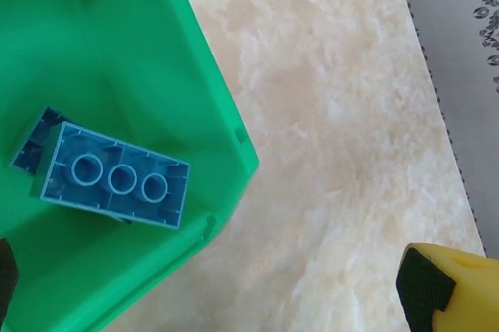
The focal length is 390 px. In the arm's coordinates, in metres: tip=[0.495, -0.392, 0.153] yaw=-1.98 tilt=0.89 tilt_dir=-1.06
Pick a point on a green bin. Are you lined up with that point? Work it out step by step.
Green bin: pixel (189, 75)
Where the gripper would land if lowered straight down: (53, 228)
Offset right in the picture ≈ 0.033 m
Offset up in the picture ≈ 0.068 m
Picture right, in the arm's axes = (cos(yaw), sin(yaw)) = (cos(-1.98), sin(-1.98)) = (-0.398, -0.917)
Picture up, in the arm's axes = (-sin(yaw), cos(yaw)) = (0.917, -0.398)
Move = offset right × picture right + offset up × picture up = 0.033 × (-0.398, -0.917) + 0.068 × (0.917, -0.398) = (0.049, -0.057) m
Target = tip + move = (0.495, -0.392) + (0.049, -0.057) = (0.544, -0.449) m
Length of the move = √(0.049² + (-0.057)²) = 0.075 m
Lined up (within 0.02 m)? 0.075 ≥ 0.02, so no
